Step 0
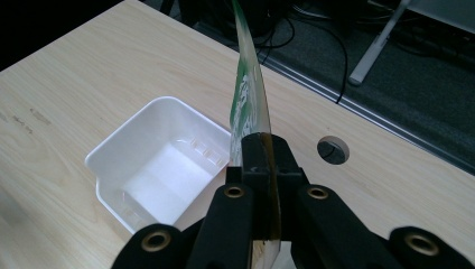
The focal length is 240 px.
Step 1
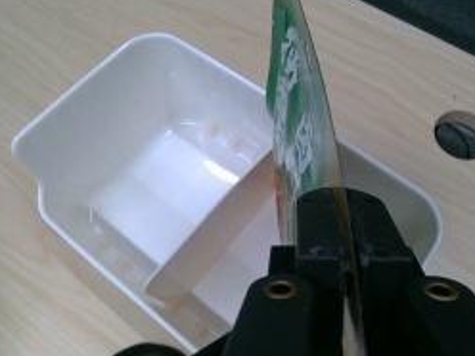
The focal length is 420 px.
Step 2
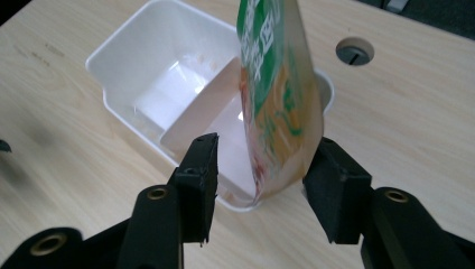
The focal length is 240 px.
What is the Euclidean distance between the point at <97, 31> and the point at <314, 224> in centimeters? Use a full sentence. As the crow flies, the point at <97, 31> to the point at <314, 224> is 43.6 centimeters.
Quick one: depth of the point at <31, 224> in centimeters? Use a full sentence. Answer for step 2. The point at <31, 224> is at a depth of 29.5 centimeters.
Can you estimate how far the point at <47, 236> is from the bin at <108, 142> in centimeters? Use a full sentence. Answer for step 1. distance from the bin at <108, 142> to the point at <47, 236> is roughly 8.9 centimeters
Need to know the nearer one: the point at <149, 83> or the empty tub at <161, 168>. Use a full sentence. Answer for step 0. Of the point at <149, 83> and the empty tub at <161, 168>, the shallower in depth is the empty tub at <161, 168>.
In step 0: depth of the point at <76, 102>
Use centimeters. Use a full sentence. The photo places the point at <76, 102> at a depth of 40.5 centimeters.
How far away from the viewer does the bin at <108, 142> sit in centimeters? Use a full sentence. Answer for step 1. Relative to the camera, the bin at <108, 142> sits at a depth of 32.2 centimeters.
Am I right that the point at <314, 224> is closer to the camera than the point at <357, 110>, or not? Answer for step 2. yes
